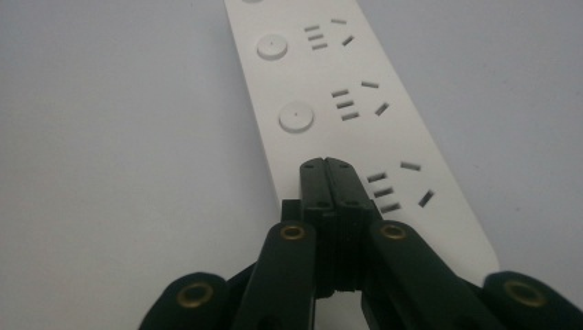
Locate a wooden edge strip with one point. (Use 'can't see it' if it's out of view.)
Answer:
can't see it
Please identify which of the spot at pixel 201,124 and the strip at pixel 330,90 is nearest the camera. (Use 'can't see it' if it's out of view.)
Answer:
the strip at pixel 330,90
